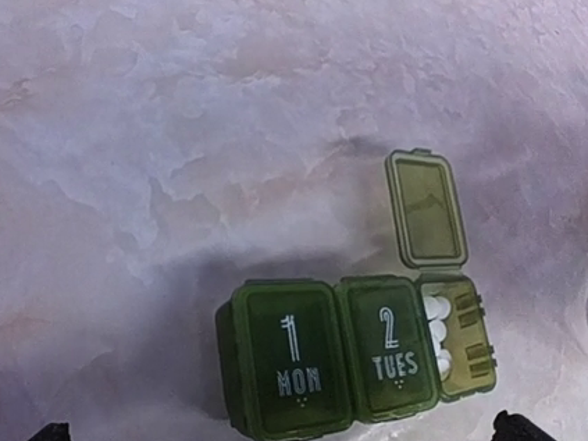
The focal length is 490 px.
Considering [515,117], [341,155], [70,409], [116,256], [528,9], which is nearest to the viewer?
[70,409]

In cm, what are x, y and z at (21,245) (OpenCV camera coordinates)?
(-7.5, 0.7, 12.1)

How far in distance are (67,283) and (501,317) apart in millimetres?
163

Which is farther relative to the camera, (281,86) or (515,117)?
(515,117)

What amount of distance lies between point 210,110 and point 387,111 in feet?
0.266

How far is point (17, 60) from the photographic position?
0.464ft

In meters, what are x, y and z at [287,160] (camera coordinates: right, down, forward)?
(-0.002, -0.021, 0.173)

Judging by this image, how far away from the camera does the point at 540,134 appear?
266 millimetres

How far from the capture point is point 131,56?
16.2cm

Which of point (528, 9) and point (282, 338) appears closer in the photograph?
point (282, 338)

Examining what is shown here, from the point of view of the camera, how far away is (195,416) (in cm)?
12.4

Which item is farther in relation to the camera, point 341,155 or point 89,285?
point 341,155

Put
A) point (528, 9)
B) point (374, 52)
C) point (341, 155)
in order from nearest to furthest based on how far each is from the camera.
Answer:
1. point (341, 155)
2. point (374, 52)
3. point (528, 9)

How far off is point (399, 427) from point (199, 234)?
9.0cm

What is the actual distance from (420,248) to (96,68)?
124mm

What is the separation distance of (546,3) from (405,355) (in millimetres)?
403

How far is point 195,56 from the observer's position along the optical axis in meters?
0.175

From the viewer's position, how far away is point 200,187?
0.154 metres

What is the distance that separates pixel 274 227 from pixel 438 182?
6.0 cm

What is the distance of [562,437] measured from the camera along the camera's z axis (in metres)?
0.179

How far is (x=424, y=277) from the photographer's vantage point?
15.2cm

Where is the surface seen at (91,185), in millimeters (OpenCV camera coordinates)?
(-60, -10, 137)

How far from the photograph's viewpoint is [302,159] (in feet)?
0.579
